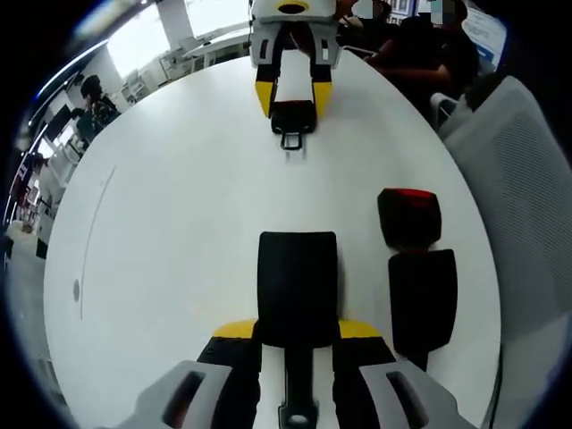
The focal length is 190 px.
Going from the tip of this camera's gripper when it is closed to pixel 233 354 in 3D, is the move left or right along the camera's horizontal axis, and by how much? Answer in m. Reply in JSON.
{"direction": "left", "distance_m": 0.029}

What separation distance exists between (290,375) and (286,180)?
0.162m

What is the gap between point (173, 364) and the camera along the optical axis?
4.38 inches

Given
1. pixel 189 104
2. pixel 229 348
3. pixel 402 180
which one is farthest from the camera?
pixel 189 104

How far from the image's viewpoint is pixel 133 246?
16.0 cm

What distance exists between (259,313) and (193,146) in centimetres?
22.3

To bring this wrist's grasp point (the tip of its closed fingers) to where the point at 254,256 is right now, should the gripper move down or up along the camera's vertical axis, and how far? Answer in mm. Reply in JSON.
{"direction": "up", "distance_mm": 35}

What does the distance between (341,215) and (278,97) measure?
0.217 meters

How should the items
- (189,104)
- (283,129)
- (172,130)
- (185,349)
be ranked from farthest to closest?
(189,104)
(172,130)
(283,129)
(185,349)

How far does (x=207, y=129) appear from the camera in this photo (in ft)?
0.733

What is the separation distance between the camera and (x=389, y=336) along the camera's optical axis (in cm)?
11.3

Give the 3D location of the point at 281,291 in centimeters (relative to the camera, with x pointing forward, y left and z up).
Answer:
(10.0, 0.7, -3.6)

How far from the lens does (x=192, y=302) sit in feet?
0.442

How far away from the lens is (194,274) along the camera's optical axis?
0.473 feet

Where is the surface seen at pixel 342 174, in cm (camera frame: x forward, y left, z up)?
(17.3, -4.7, 4.9)

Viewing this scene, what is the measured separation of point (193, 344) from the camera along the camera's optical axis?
0.394 feet

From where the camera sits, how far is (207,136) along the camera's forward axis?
0.216 meters

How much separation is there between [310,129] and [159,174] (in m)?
0.201

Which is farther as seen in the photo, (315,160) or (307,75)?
(307,75)

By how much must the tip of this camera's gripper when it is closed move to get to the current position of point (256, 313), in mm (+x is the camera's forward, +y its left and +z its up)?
(14, 31, -7)

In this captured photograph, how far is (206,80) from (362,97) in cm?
36.6

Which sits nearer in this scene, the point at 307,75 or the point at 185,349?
the point at 185,349

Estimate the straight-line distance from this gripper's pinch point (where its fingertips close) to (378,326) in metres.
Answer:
0.063

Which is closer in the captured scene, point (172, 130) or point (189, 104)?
point (172, 130)

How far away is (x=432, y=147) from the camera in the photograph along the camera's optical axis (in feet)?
0.610

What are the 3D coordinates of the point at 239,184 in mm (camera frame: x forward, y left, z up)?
(177, 52, 40)

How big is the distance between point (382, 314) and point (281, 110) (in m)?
0.225
